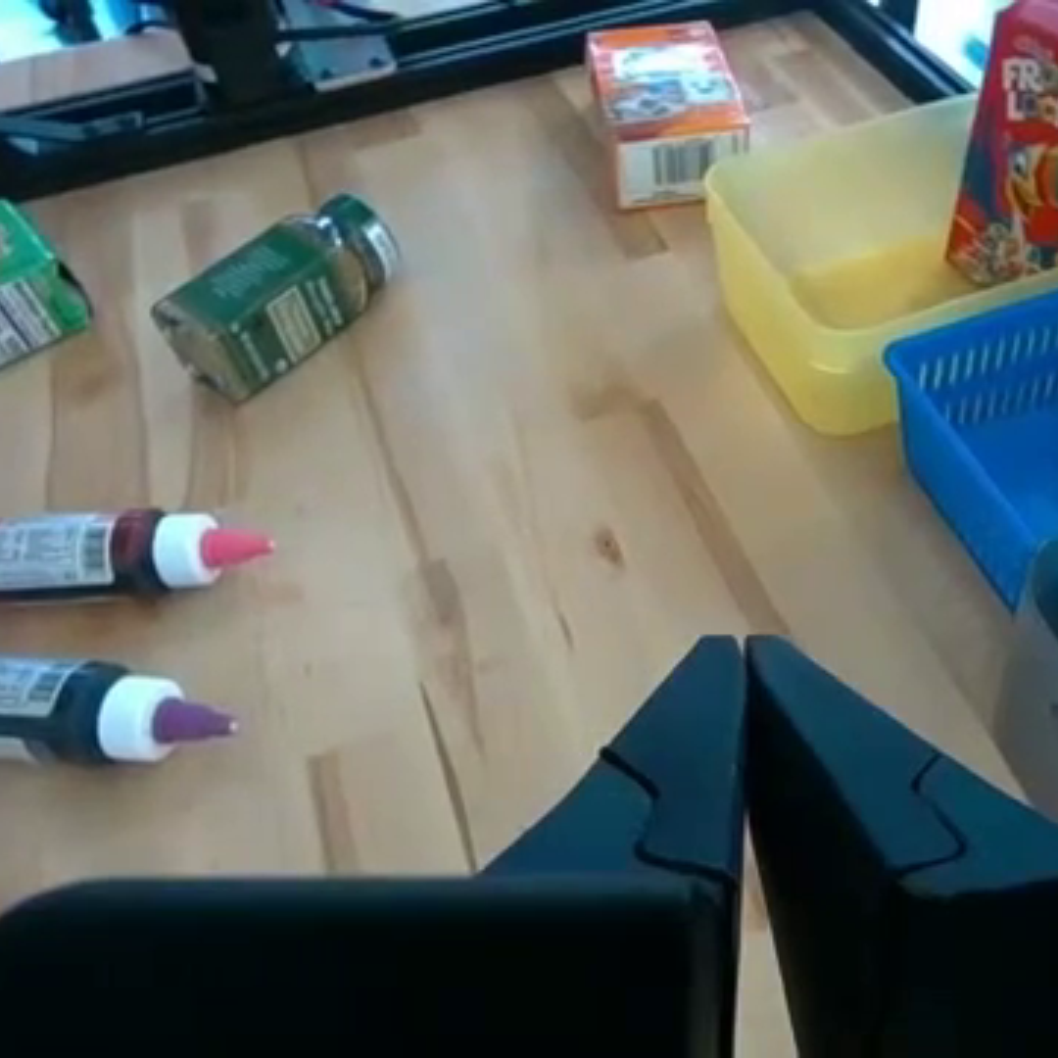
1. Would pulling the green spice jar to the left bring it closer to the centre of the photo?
no
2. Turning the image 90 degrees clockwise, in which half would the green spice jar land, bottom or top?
top
